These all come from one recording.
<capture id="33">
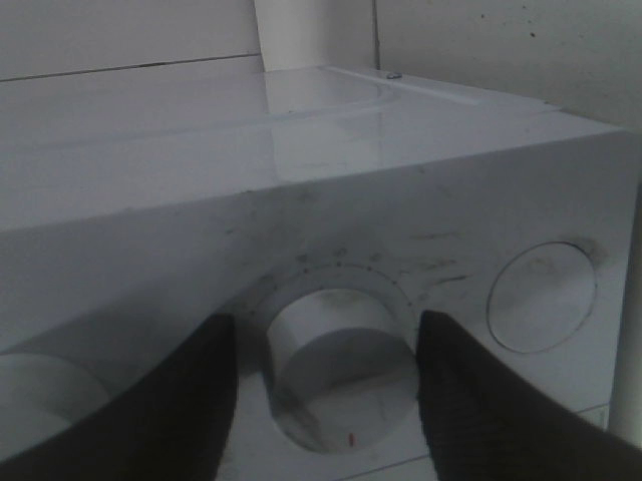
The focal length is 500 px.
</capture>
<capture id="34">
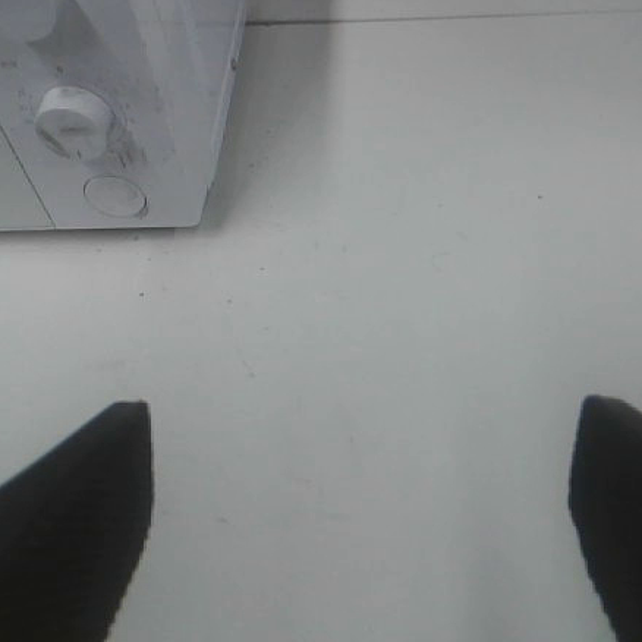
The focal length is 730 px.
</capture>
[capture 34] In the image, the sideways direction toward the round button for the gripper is left.
